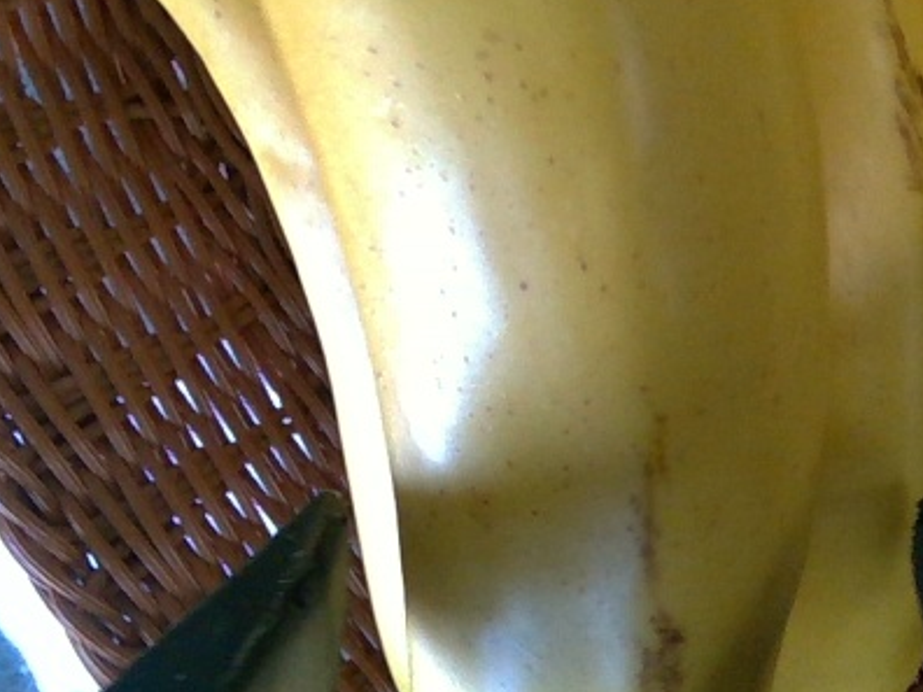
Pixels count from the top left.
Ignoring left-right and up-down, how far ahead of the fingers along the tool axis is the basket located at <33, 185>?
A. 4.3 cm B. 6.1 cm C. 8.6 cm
C
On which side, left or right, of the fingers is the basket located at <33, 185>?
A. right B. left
B
